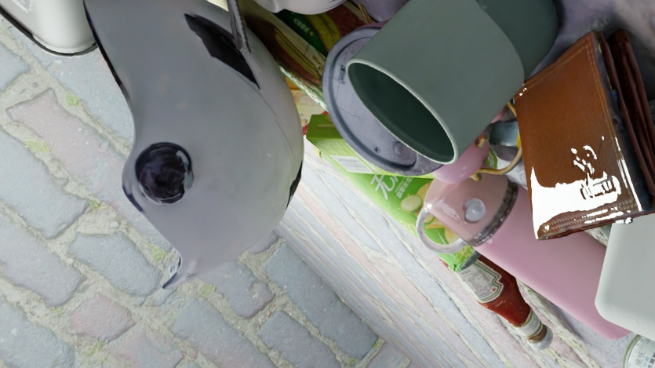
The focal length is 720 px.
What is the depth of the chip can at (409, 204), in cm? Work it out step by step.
Opposite edges: (321, 151), (460, 271)
True span across the line of sight ≈ 20.6 cm
Apparent span = sqrt((460 - 321)^2 + (271 - 151)^2) = 184 px
Distance from the camera = focal length * true span / apparent span = 720 * 20.6 / 184 = 80.6 cm
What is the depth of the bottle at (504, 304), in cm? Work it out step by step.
Opposite edges: (465, 261), (549, 345)
True span across the line of sight ≈ 14.8 cm
Apparent span = sqrt((549 - 465)^2 + (345 - 261)^2) = 119 px
Distance from the camera = focal length * true span / apparent span = 720 * 14.8 / 119 = 89.5 cm
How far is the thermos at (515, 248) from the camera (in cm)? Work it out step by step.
Opposite edges: (419, 229), (627, 333)
True span across the line of sight ≈ 19.4 cm
Apparent span = sqrt((627 - 419)^2 + (333 - 229)^2) = 233 px
Distance from the camera = focal length * true span / apparent span = 720 * 19.4 / 233 = 59.9 cm
